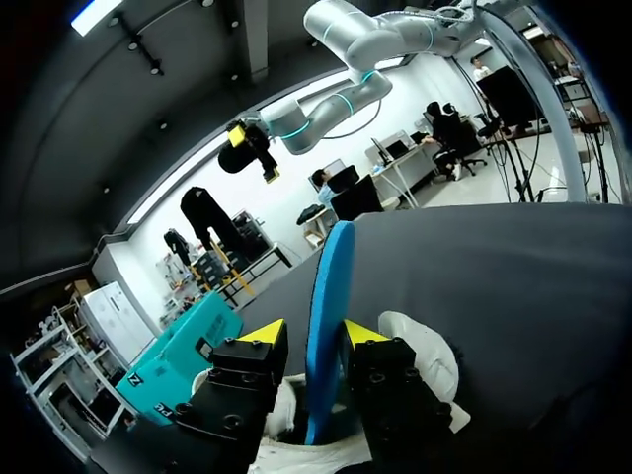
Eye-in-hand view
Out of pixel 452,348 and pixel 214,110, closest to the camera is pixel 452,348.
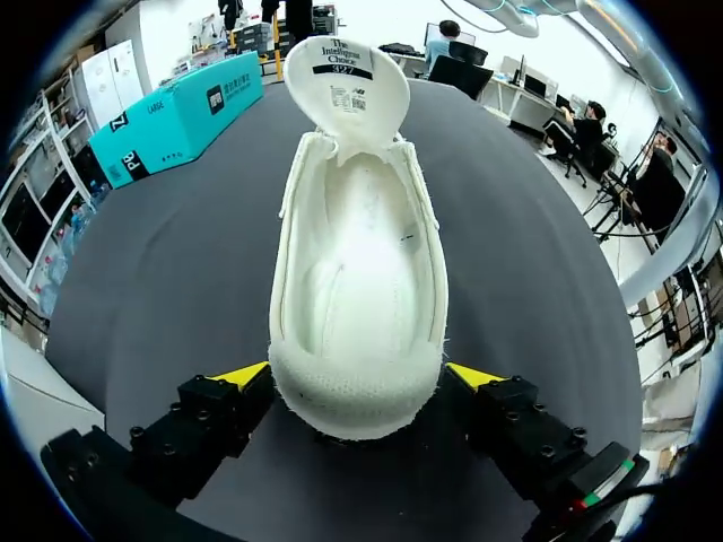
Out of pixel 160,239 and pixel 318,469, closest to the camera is pixel 318,469.
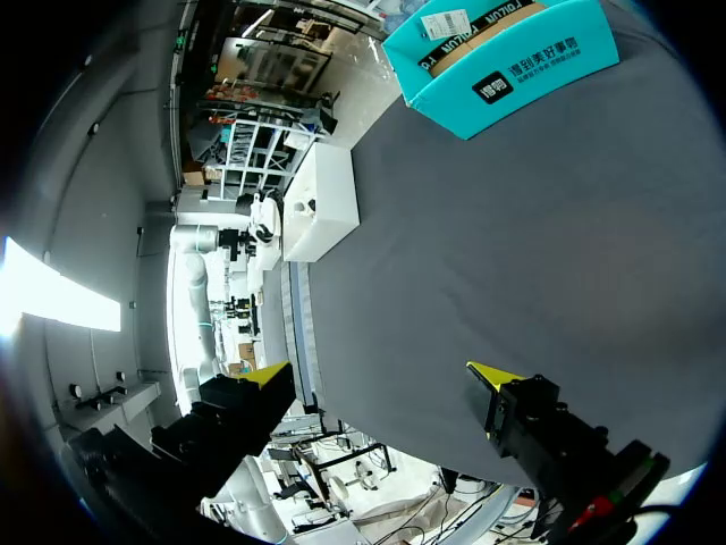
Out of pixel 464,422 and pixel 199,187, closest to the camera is pixel 464,422.
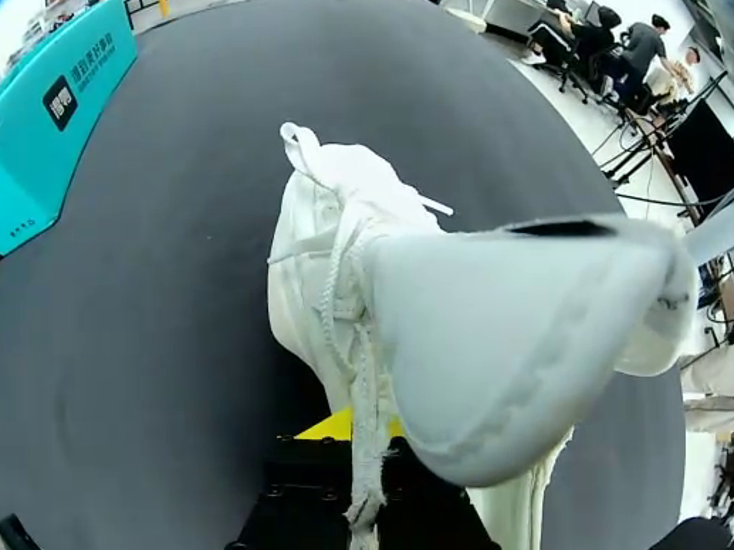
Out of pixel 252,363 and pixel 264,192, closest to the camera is pixel 252,363.
